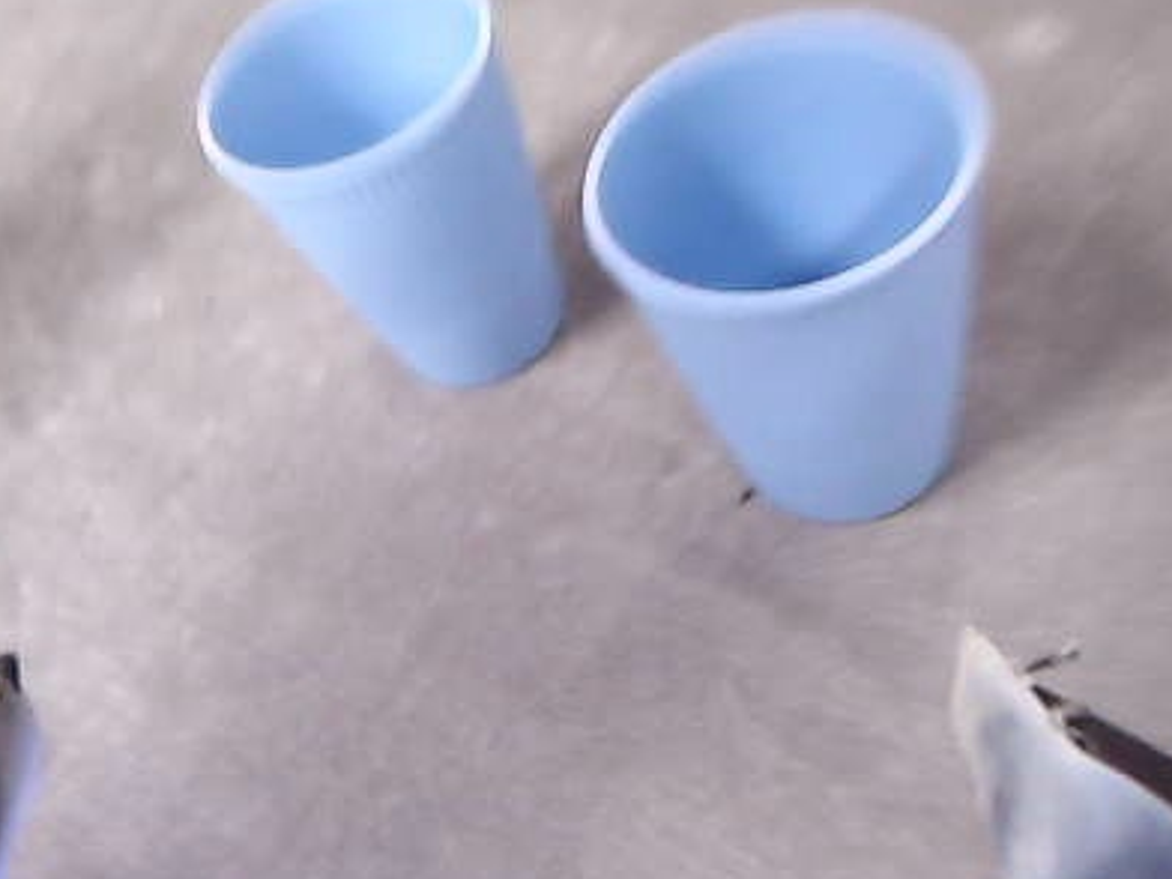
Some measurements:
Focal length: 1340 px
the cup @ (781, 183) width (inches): 3.1
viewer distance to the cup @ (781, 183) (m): 0.328
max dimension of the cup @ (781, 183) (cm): 11.2
